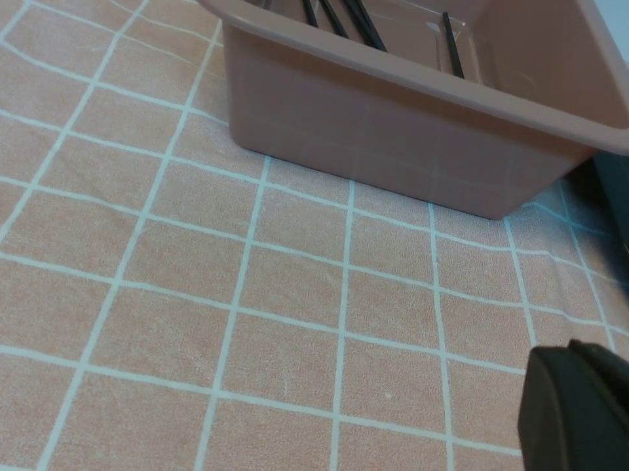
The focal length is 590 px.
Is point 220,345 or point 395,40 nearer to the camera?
point 220,345

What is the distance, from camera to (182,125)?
309 mm

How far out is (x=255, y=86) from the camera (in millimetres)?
268

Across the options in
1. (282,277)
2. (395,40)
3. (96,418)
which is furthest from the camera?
(395,40)

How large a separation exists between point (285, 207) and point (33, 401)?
140 millimetres

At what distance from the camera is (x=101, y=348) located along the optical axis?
217mm

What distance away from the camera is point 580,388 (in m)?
0.10

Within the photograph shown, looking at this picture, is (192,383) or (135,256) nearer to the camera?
(192,383)

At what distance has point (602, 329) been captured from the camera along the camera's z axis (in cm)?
30.0

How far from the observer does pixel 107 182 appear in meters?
0.27

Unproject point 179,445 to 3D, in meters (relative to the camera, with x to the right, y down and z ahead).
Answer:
(-0.045, 0.071, 0.202)

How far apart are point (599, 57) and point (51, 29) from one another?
296 mm

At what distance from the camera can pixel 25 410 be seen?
0.20 metres

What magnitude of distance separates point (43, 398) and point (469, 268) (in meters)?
0.20

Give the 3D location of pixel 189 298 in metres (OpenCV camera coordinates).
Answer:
(-0.051, 0.026, 0.241)

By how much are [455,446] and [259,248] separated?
118 mm

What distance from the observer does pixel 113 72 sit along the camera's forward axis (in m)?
0.32

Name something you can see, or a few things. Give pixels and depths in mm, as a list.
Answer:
- box (412,143): 285 mm
